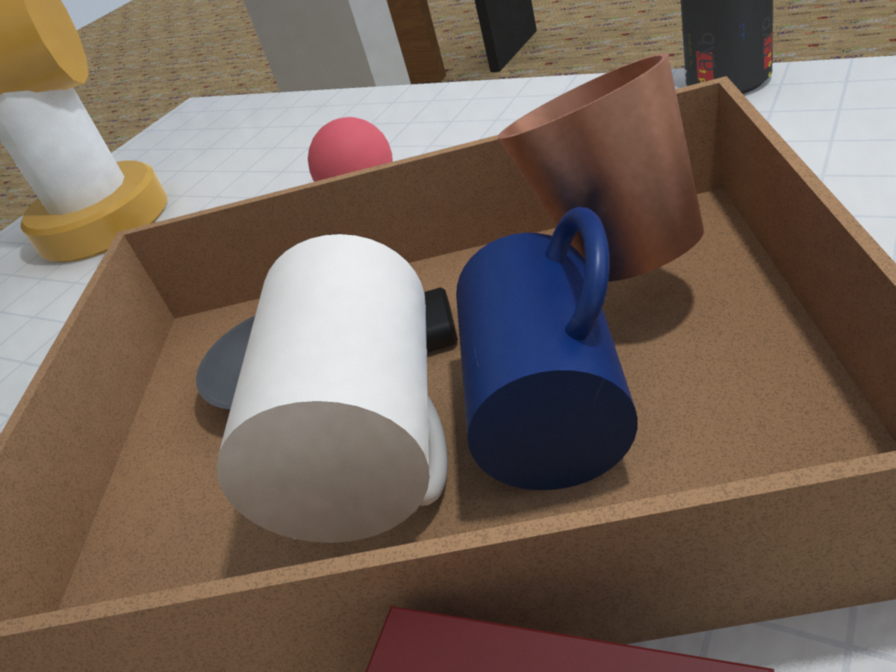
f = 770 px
between the ball seen at (346, 148) and the mug seen at (334, 397) which is further from camera
=> The ball
Which of these is closer to the viewer: the spot at pixel (634, 122) or the spot at pixel (474, 90)?
=> The spot at pixel (634, 122)
Please report the distance between the lens and the cup seen at (615, 163). (Unit: centimeters)
=> 35.3 cm
How do the spot at pixel (473, 310) and the spot at pixel (251, 635) compare, which is closer to the camera?
=> The spot at pixel (251, 635)
Now find how far the spot at pixel (90, 85) is from the mug seen at (334, 397). (Unit: centimeters)
=> 412.6 cm
What's the camera depth reading for the spot at pixel (90, 85) in centimeters?
=> 379.7 cm
Is the spot at pixel (678, 405) more distant from the camera than 15 cm? Return a boolean.
=> True
Determine the distance from the ball seen at (346, 148) to the cup seen at (615, 163). (Unit: centimeters)
=> 27.5 cm
